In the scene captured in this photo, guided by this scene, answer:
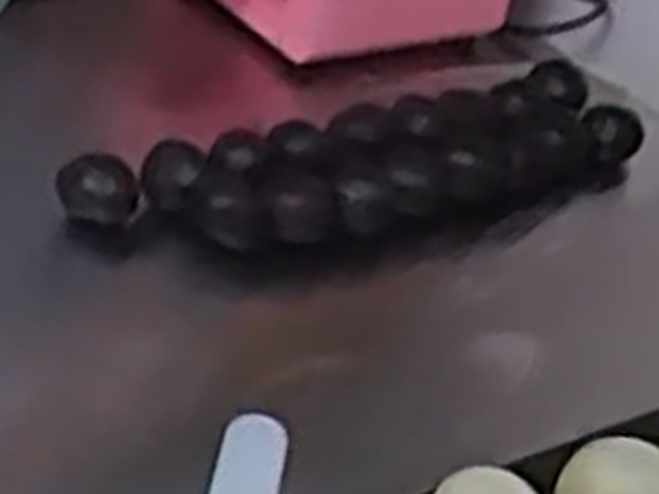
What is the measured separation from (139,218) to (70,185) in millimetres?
45

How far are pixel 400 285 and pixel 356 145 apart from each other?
0.10 meters

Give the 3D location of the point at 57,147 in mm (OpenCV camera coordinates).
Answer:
(-161, -59, 919)

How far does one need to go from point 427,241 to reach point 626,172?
153 mm

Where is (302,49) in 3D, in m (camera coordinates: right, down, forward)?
(-0.018, -0.124, 0.995)

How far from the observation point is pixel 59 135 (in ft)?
3.05

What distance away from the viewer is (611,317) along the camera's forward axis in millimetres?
795

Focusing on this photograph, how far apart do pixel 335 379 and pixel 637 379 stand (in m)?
0.14

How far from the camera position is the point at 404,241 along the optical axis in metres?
0.83

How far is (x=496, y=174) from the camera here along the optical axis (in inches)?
33.96

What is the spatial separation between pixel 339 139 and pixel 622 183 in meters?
0.17

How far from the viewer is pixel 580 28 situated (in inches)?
42.63

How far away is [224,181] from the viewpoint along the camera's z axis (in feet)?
2.60

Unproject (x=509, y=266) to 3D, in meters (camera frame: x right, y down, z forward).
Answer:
(0.095, 0.011, 0.840)

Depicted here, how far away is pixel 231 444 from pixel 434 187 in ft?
0.84

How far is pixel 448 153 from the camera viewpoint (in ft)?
2.80

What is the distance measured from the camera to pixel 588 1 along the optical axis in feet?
3.59

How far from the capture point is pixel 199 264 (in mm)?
790
